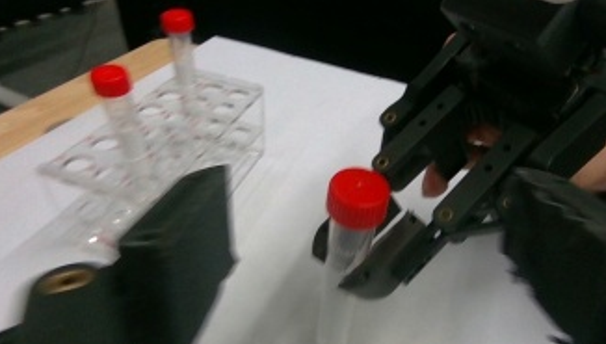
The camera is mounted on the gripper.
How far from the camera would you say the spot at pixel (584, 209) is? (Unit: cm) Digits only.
7.2
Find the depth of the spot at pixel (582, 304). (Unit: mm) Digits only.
65
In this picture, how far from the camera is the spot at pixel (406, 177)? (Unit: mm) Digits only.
181
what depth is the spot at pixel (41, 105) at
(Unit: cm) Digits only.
47.8
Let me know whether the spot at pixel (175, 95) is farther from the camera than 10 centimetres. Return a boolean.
true
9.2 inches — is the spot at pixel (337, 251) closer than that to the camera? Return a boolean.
true
